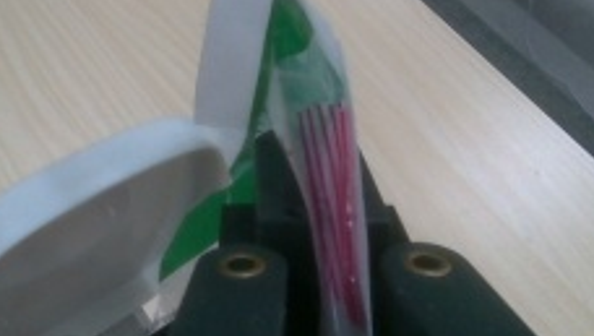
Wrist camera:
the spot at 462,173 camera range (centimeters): 39.8
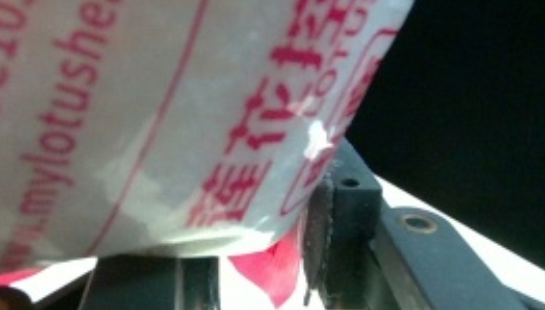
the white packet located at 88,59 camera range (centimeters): 4.5
